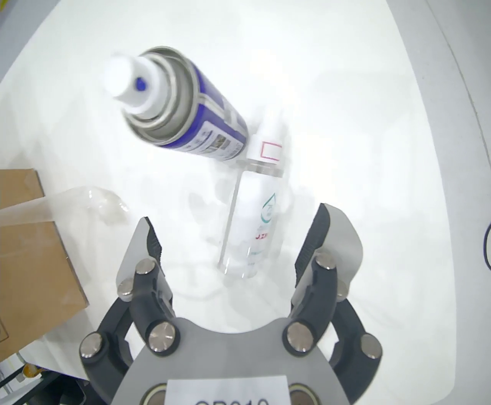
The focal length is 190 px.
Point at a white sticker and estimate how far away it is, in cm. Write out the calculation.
Location: (230, 391)
Edge pixels: (166, 390), (288, 390)
Size in the image = 288 - 166 = 122 px
True size ≈ 3.2 cm
Depth = focal length × true size / size in the image = 190 × 3.2 / 122 = 5.0 cm
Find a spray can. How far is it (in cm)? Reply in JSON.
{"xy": [214, 142], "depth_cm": 11.6}
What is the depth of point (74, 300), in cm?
27.7
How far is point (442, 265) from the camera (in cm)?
14.2
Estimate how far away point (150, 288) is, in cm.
7.4
